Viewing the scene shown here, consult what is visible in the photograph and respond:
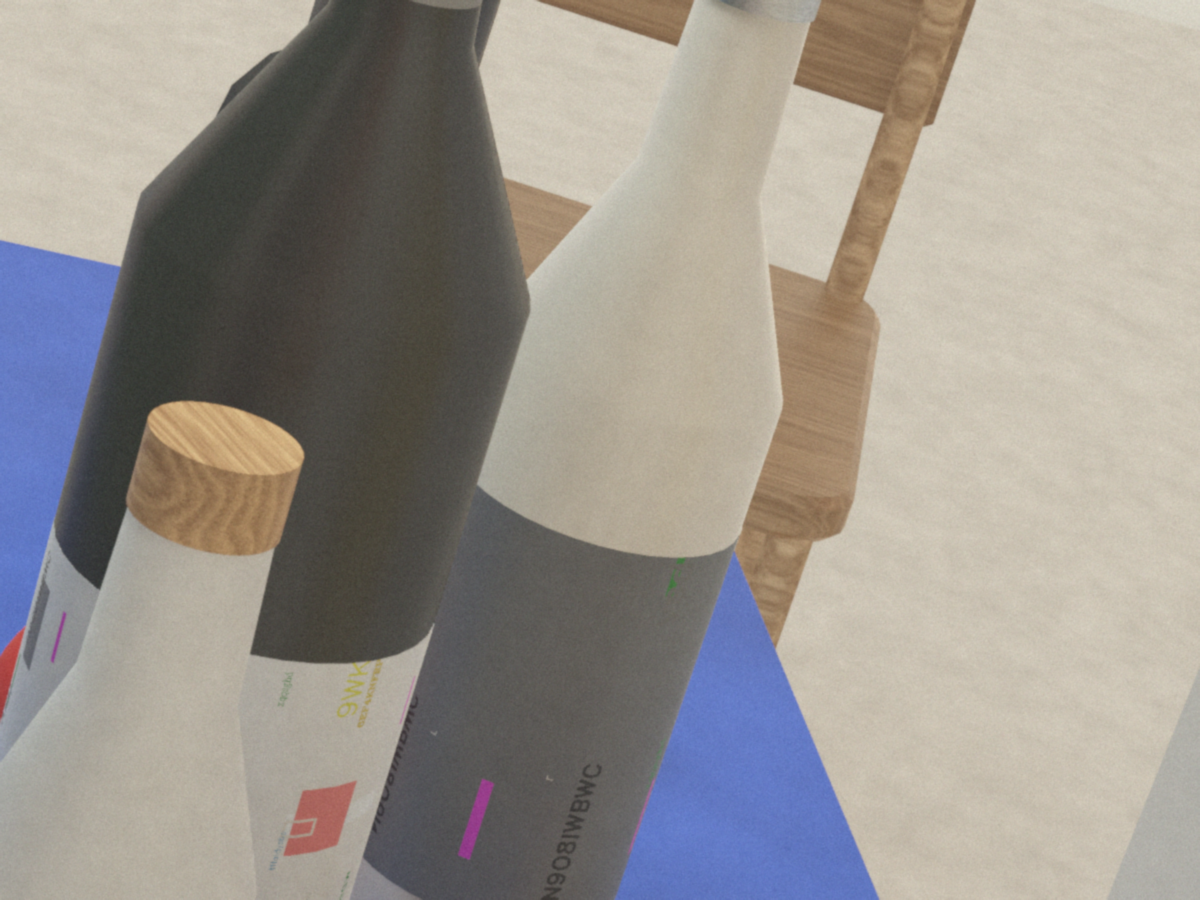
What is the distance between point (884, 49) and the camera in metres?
2.419

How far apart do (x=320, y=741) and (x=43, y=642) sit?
0.066 meters

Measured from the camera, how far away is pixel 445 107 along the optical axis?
75.3 cm

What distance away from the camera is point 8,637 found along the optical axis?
1087 mm

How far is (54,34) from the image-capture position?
4.014 m

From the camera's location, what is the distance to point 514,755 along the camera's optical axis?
0.915 metres

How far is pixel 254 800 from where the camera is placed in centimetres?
78.6

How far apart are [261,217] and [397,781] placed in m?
0.230

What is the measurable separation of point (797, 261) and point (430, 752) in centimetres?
315.6

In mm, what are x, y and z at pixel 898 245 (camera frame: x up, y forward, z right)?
(239, 4223, 349)

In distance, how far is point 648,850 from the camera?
108.3 centimetres

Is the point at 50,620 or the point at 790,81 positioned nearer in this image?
the point at 50,620

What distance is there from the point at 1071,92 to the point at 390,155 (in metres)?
4.472

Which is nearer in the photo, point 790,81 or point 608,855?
point 790,81

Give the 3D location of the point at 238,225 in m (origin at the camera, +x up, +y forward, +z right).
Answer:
(0.046, 0.747, -0.075)

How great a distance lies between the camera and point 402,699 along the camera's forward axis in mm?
806

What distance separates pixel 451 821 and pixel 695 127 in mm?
190

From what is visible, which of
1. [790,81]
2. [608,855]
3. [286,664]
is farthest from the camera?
[608,855]

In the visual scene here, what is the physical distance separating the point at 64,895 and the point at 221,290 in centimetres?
13.5

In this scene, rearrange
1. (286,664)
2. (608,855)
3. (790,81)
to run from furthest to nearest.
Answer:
(608,855) → (790,81) → (286,664)

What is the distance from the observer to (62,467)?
3.967 feet

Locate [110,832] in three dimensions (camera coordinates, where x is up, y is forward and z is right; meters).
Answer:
(-0.072, 0.682, -0.092)
